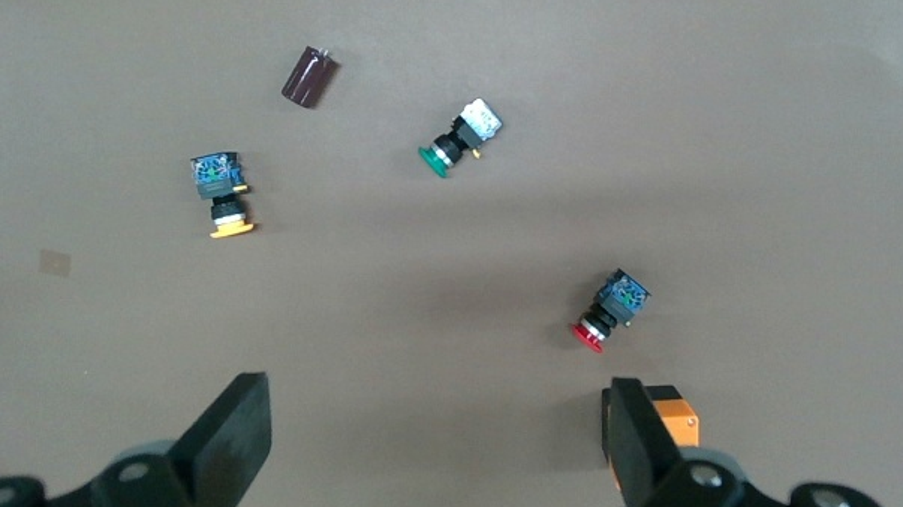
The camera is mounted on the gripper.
Need the left-right offset of the button near (225, 201) wrt the fingertips. Use a full sentence.
With respect to the gripper tips, the lateral displacement of the button near (225, 201) is 22.7 centimeters to the left.
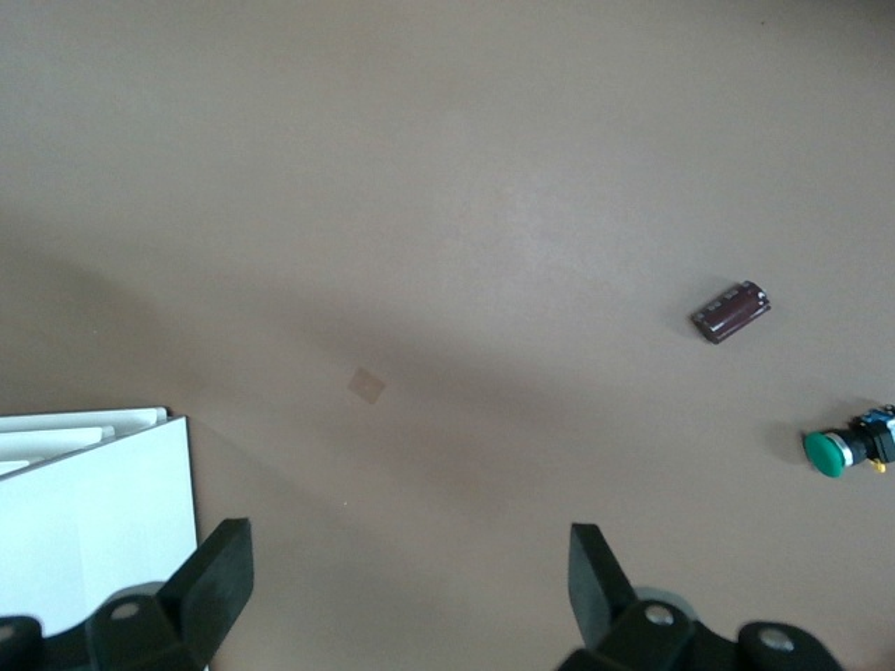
Need the left-right offset of the green-capped button near (845, 443) wrt the fingertips. Use a full sentence.
With respect to the gripper tips, the lateral displacement of the green-capped button near (845, 443) is 33.2 centimeters to the right.
